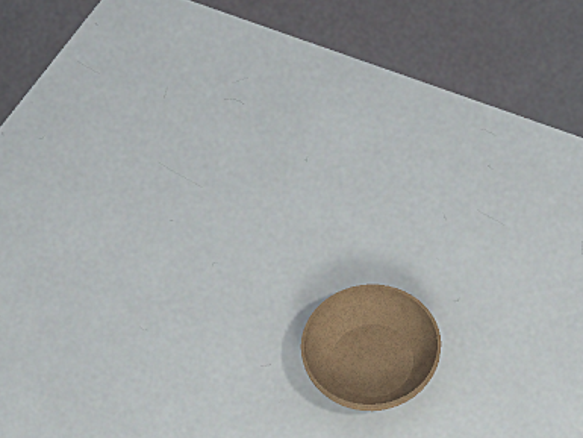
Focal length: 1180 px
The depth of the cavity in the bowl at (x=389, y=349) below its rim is 2.1 centimeters.
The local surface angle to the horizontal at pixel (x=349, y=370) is 0 degrees.
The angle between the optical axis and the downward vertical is 35 degrees.
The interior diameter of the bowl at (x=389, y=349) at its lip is 8.1 centimeters.
